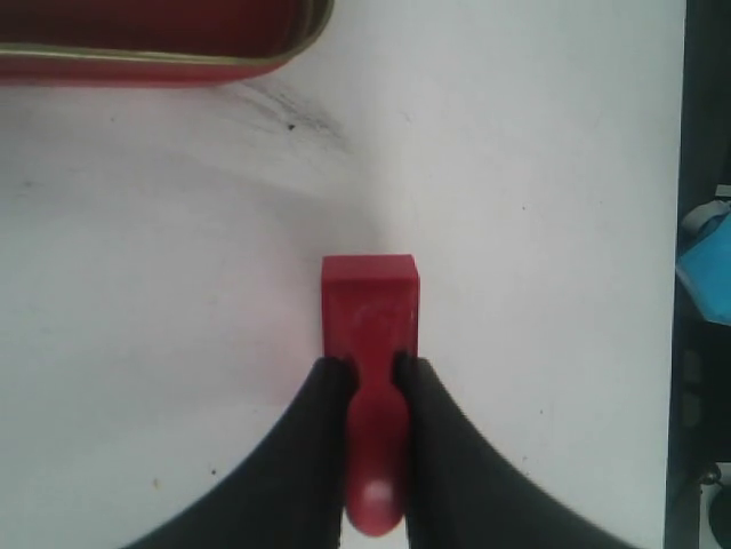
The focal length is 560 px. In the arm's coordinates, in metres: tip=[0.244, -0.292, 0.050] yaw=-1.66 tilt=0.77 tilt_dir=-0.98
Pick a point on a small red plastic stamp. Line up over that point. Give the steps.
Small red plastic stamp: at (369, 309)
Spot straight below the gripper: (301, 383)
Error right in the picture ≈ -0.007 m (measured in the arm's xy plane; from this camera angle, the point appears right of the landing spot)
Error up in the picture ≈ 0.019 m
Picture right, in the arm's axes = (cos(yaw), sin(yaw)) = (cos(-1.66), sin(-1.66)) = (-0.089, -0.996)
Picture up, in the arm's axes = (-sin(yaw), cos(yaw)) = (0.996, -0.089)
Move = error right * picture right + error up * picture up = -0.007 * (-0.089, -0.996) + 0.019 * (0.996, -0.089) = (0.020, 0.005) m
Goal = tip + move = (0.244, -0.292) + (0.020, 0.005) = (0.264, -0.287) m
Distance to move = sqrt(0.020^2 + 0.005^2) = 0.021 m
Already lined up (within 0.02 m)? 0.021 >= 0.02, so no
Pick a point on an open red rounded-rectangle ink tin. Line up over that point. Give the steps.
Open red rounded-rectangle ink tin: at (138, 63)
Spot straight below the gripper: (301, 383)
Error right in the picture ≈ -0.050 m
Error up in the picture ≈ 0.062 m
Picture right, in the arm's axes = (cos(yaw), sin(yaw)) = (cos(-1.66), sin(-1.66)) = (-0.089, -0.996)
Picture up, in the arm's axes = (-sin(yaw), cos(yaw)) = (0.996, -0.089)
Move = error right * picture right + error up * picture up = -0.050 * (-0.089, -0.996) + 0.062 * (0.996, -0.089) = (0.066, 0.044) m
Goal = tip + move = (0.244, -0.292) + (0.066, 0.044) = (0.310, -0.248) m
Distance to move = sqrt(0.066^2 + 0.044^2) = 0.079 m
Already lined up (within 0.02 m)? 0.079 >= 0.02, so no
